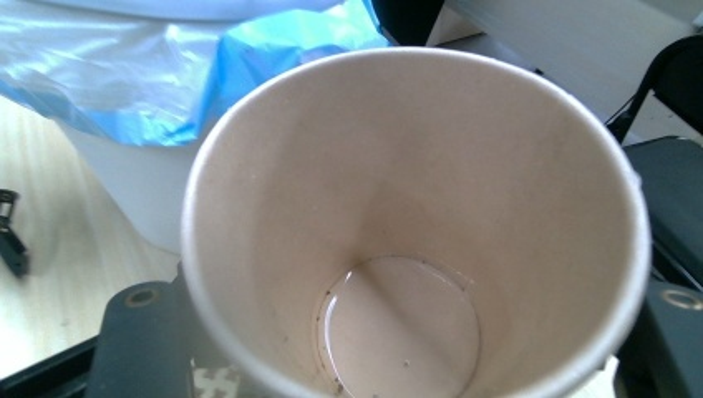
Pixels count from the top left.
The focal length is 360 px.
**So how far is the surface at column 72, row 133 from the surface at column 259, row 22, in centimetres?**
Around 16.8 centimetres

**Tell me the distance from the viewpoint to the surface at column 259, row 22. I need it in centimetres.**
Around 14.3 centimetres

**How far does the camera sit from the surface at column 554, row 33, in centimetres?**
Around 148.0 centimetres

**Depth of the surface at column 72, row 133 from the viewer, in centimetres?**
Around 22.9 centimetres

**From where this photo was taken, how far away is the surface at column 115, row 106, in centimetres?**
Around 16.6 centimetres

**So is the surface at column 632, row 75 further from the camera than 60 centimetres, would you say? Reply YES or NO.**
YES

